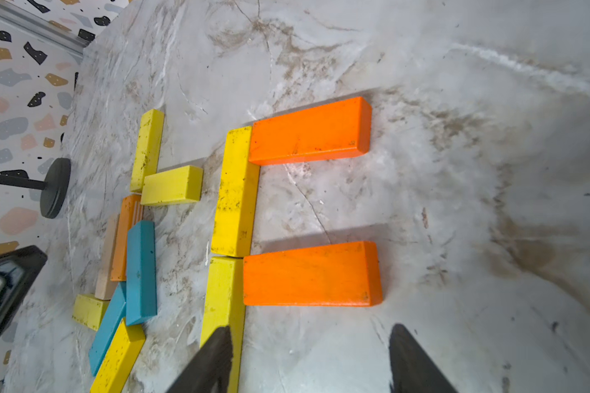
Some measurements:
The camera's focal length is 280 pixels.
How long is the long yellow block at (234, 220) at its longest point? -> 3.5 inches
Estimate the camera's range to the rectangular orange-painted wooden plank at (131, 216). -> 12.2 inches
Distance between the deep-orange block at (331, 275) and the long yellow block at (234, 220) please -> 3.4 inches
